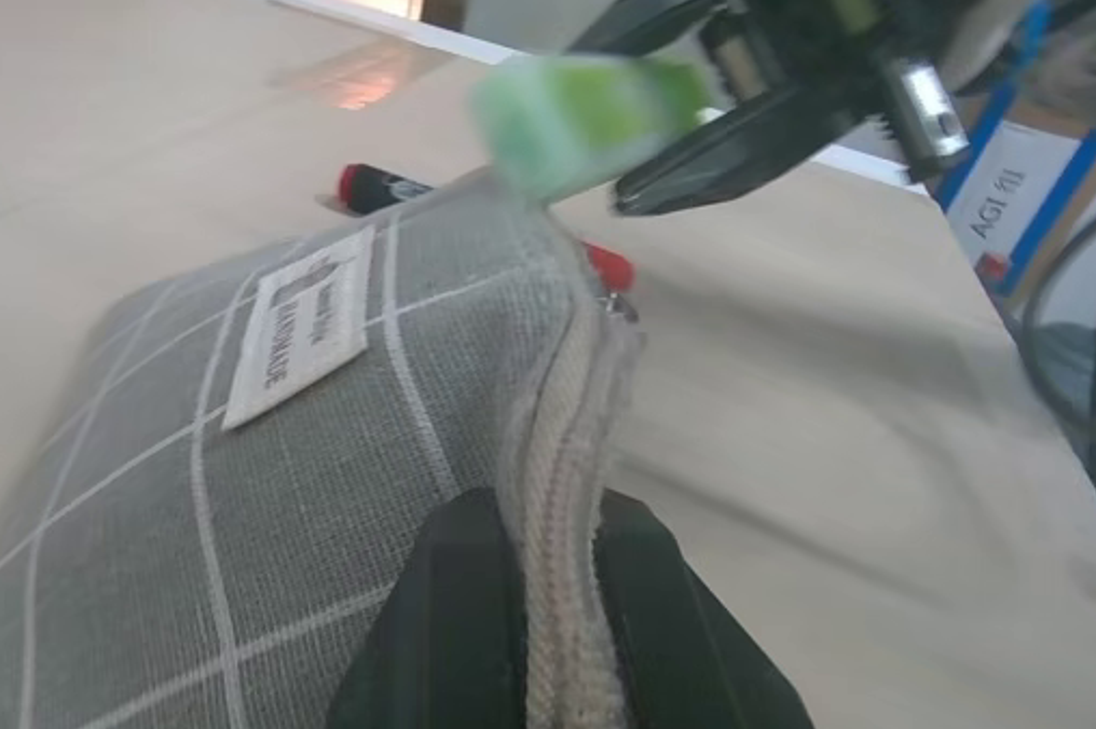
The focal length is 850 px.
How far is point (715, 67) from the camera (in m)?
0.22
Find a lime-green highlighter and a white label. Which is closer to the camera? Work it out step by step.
Lime-green highlighter: pixel (568, 124), depth: about 16.3 cm
White label: pixel (305, 331), depth: about 13.9 cm
Compare the depths: 13.9 < 16.3
Answer: white label
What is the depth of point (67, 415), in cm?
19.4
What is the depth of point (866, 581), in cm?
21.5
